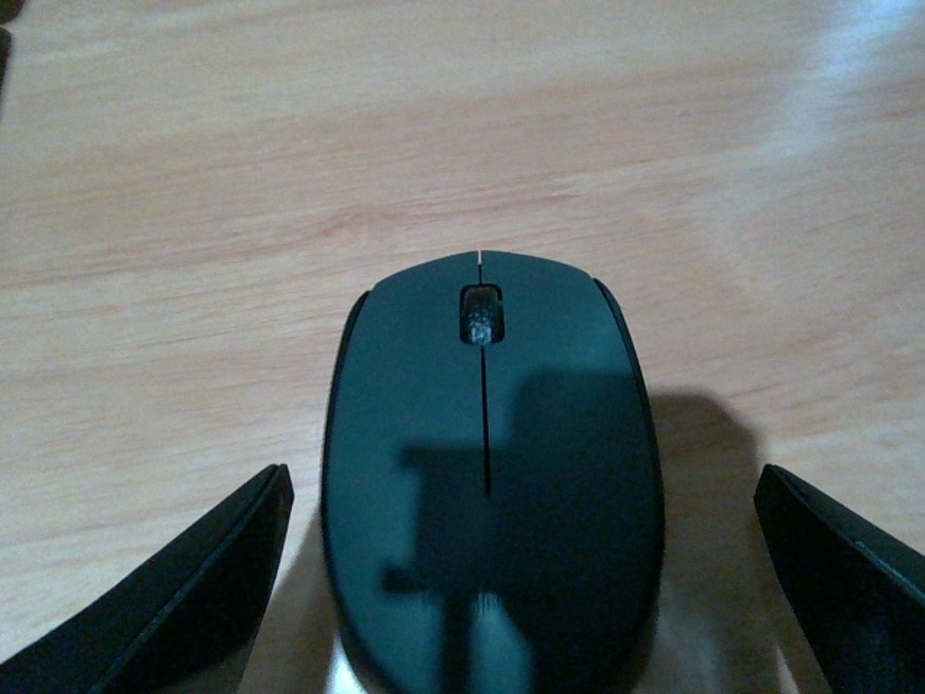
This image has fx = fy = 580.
Question: How far does the mouse sit from the gripper fingertips in m?
Answer: 0.018 meters.

